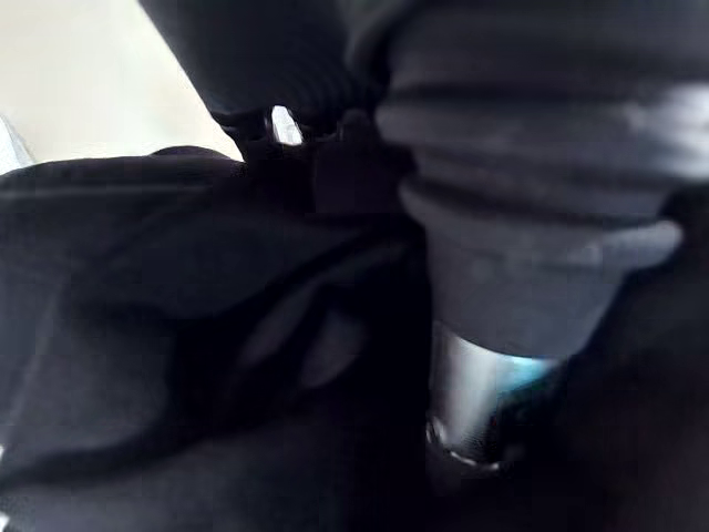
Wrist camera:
what is distance of point column 677, row 280 to the camera
A rough figure will do. Roughly 0.06 metres.
What distance is point column 617, row 283 from the camera at? A rough figure will do. It's roughly 0.05 metres from the lens.
what is distance of point column 618, row 429 to the camera
A rough figure will do. That's 0.06 metres.
What's the depth to point column 438, row 421? A rough figure will do. I'd say 0.07 metres.
